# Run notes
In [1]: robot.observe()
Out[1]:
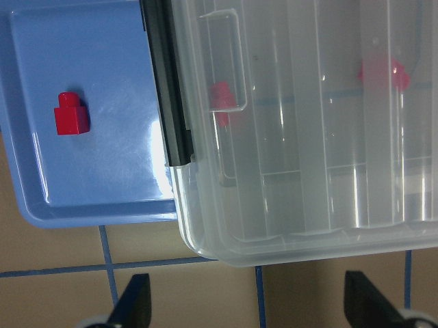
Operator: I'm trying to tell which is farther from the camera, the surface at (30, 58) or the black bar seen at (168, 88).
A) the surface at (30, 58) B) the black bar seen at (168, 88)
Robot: A)
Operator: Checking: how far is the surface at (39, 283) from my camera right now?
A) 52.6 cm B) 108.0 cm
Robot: A)
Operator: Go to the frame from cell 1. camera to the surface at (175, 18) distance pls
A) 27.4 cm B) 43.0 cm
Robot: A)
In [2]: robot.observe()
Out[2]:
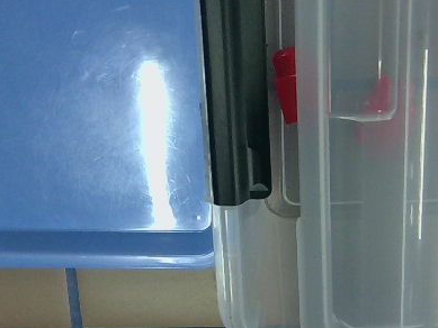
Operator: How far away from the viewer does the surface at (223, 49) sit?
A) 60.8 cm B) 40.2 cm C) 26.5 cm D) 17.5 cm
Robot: C)
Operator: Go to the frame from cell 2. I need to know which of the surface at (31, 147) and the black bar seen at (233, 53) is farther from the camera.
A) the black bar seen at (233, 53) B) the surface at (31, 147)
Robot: B)
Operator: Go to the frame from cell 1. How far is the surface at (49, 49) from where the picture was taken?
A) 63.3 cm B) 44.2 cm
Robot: B)
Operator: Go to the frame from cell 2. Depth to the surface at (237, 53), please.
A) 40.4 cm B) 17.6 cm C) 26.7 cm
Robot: C)
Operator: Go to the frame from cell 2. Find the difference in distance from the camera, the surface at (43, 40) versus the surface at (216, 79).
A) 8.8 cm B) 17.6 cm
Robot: B)
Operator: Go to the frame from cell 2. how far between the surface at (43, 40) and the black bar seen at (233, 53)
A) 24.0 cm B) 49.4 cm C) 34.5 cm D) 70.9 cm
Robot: A)
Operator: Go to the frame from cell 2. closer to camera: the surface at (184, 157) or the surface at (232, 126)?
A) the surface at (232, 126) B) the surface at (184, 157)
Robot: A)
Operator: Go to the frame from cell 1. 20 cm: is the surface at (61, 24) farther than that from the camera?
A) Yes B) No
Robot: A)
